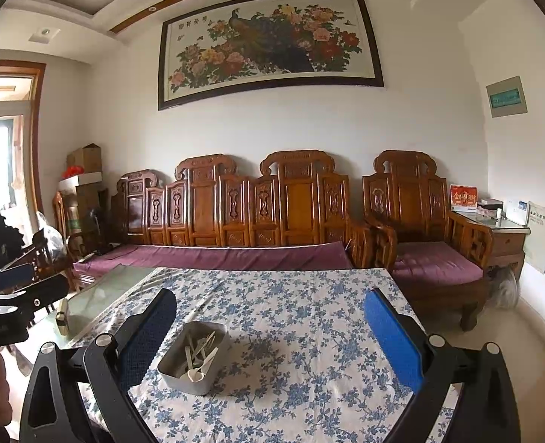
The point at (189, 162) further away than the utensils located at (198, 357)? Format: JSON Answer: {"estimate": true}
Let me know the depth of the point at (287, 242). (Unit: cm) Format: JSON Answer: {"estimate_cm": 158.7}
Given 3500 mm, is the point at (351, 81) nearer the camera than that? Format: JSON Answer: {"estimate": true}
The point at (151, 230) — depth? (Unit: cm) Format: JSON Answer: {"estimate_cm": 176.9}
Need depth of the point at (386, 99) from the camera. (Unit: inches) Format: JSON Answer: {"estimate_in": 54.4}
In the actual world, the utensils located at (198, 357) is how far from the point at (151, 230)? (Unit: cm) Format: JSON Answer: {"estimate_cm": 156.4}
